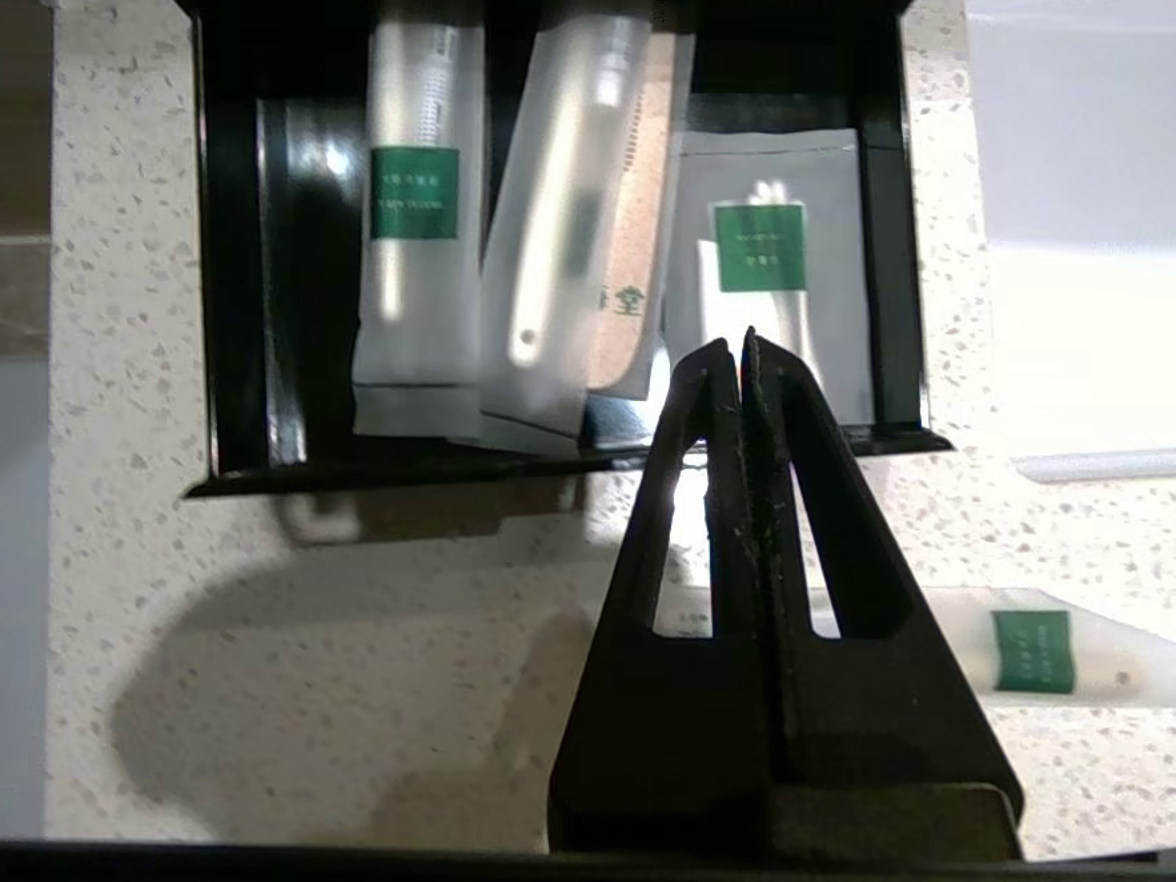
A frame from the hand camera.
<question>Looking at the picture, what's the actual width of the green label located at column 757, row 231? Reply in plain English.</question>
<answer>The green label located at column 757, row 231 measures 0.028 m across.</answer>
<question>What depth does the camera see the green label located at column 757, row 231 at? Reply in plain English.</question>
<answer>The depth of the green label located at column 757, row 231 is 0.278 m.</answer>
